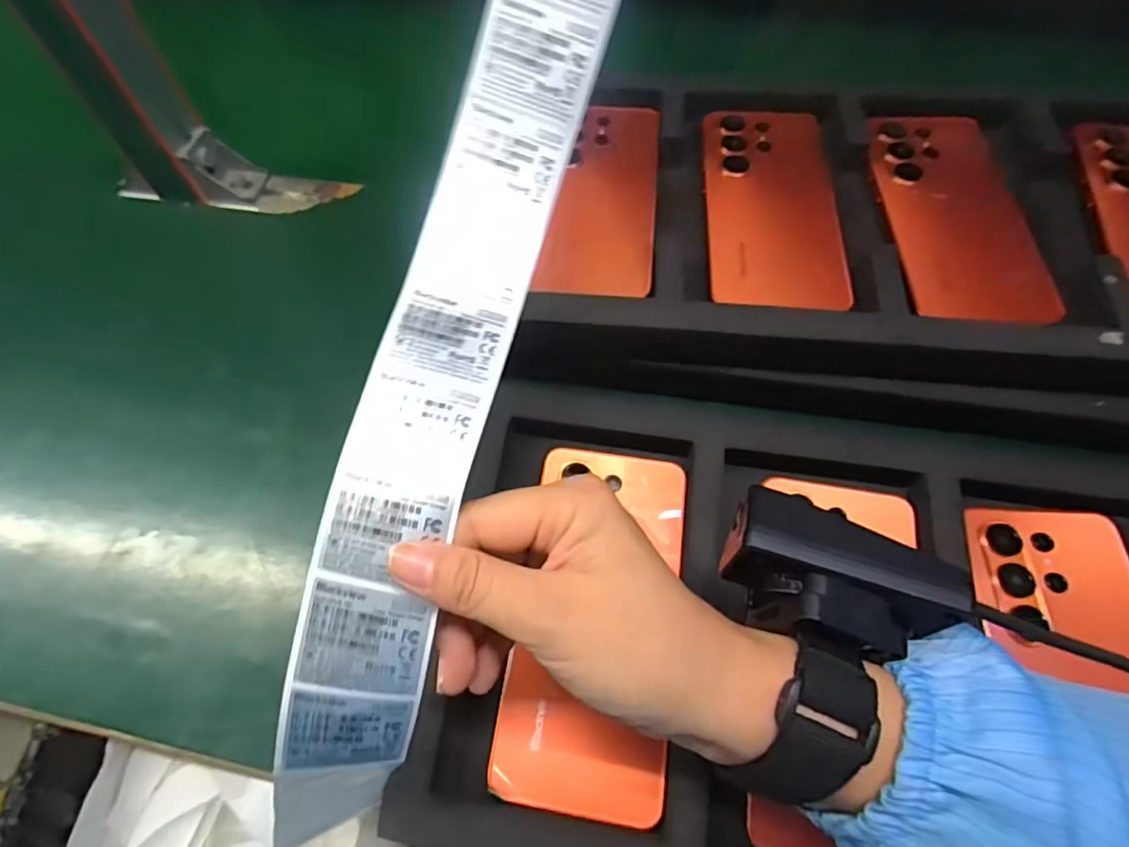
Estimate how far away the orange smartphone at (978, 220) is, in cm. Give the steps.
Opposite edges: (928, 117), (994, 321)
Actual size across the line of sight ≈ 12.8 cm
Size in the image = sqrt((994 - 928)^2 + (321 - 117)^2) = 214 px
Focal length ≈ 580 px
Distance from the camera = focal length * actual size / size in the image = 580 * 12.8 / 214 = 34.7 cm
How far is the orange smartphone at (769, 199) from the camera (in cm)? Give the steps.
Opposite edges: (778, 112), (778, 306)
Actual size across the line of sight ≈ 12.0 cm
Size in the image = 306 - 112 = 194 px
Distance from the camera = focal length * actual size / size in the image = 580 * 12.0 / 194 = 35.9 cm
